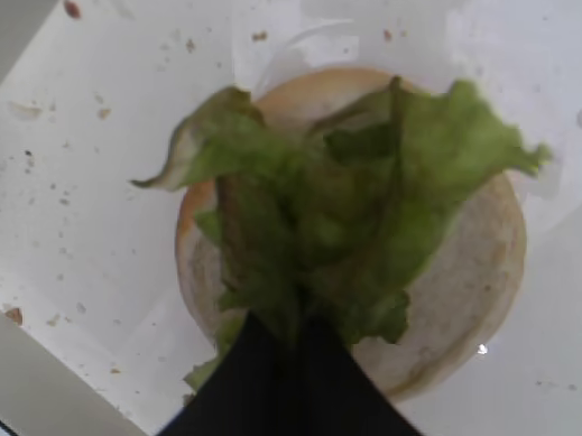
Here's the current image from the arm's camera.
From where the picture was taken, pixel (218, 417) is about 8cm away.
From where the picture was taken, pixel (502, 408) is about 17cm away.
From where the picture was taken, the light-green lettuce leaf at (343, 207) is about 11cm away.
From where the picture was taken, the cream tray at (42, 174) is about 16cm away.
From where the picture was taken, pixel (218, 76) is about 15cm away.
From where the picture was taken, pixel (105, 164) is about 16cm away.
